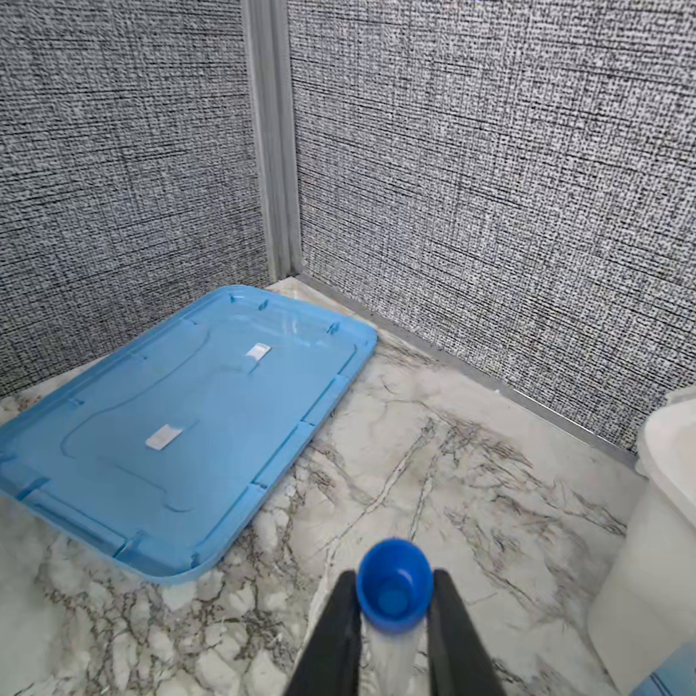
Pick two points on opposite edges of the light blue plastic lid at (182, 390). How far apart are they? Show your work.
Real span ≈ 33.8 cm
Endpoints: (74, 537), (258, 289)
Apparent span = √((258 − 74)² + (537 − 289)²) = 309 px
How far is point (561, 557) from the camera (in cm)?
33.1
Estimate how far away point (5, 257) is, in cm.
43.1
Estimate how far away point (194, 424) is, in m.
0.399
